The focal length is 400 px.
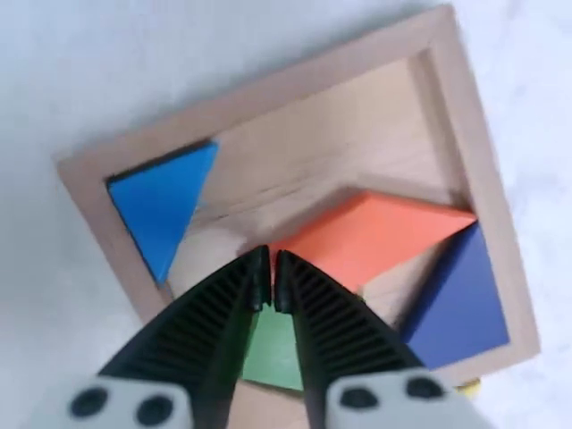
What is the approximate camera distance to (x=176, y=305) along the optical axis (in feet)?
0.328

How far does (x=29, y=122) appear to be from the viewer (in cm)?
12.1

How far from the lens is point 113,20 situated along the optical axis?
0.378 ft

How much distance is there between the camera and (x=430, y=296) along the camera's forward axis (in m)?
0.139

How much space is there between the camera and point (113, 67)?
118 mm

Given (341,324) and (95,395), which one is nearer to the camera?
(95,395)

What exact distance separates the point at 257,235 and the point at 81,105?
6.6cm

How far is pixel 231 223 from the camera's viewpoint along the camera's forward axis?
133 mm

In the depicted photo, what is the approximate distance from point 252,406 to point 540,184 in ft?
0.405

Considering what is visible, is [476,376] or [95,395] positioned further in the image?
[476,376]

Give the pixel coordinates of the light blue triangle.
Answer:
[162,210]

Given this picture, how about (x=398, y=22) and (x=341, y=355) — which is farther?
(x=398, y=22)

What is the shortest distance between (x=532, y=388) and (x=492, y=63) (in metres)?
0.118

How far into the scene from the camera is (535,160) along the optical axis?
128 mm

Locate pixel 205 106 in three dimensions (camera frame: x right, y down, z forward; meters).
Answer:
(-0.026, -0.031, 0.116)

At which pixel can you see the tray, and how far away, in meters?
(269, 85), 0.115 meters

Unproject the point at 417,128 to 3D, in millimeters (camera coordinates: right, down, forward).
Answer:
(38, -27, 125)

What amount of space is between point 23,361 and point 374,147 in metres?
0.139

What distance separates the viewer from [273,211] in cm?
13.3
